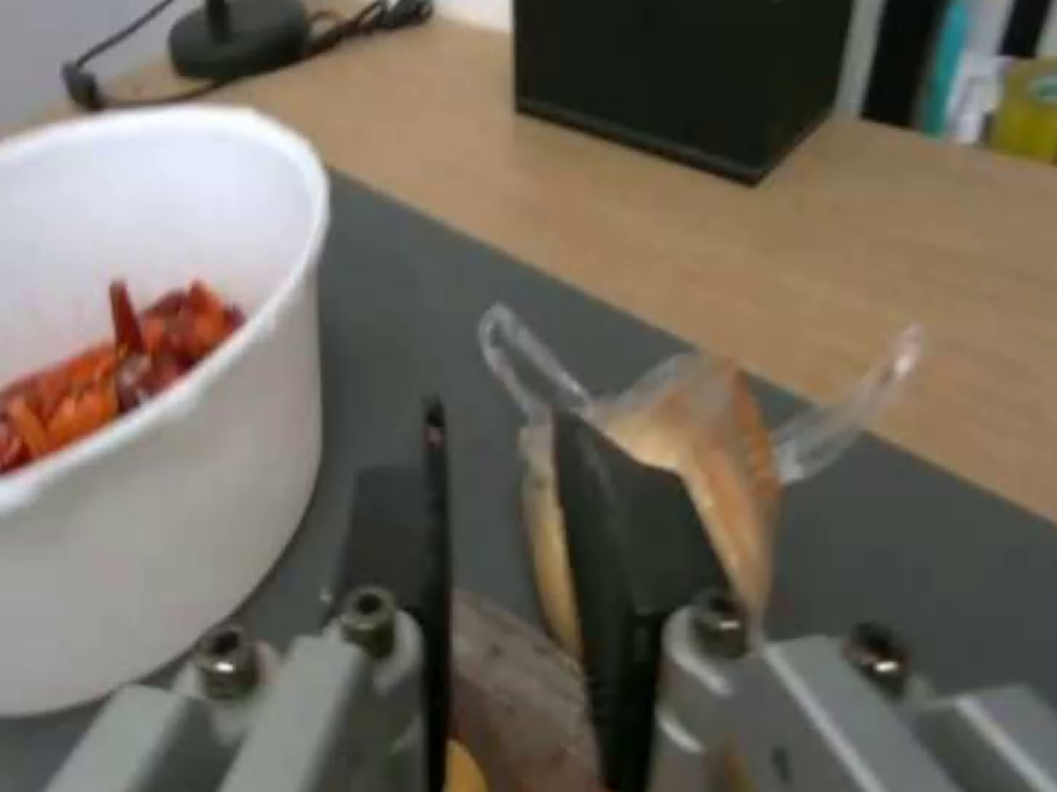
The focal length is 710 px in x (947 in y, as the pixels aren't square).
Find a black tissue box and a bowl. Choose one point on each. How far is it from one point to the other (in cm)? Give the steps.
Black tissue box: at (704, 57), depth ≈ 45.3 cm
Bowl: at (27, 592), depth ≈ 21.2 cm
Gap in the image plane ≈ 36.6 cm
Depth gap = 45.3 - 21.2 = 24.1 cm
Total distance = √(gap in the image plane² + depth gap²) = √(36.6² + 24.1²) = 43.8 cm
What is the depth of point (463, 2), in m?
0.788
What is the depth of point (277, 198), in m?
0.326
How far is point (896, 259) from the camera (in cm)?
38.4
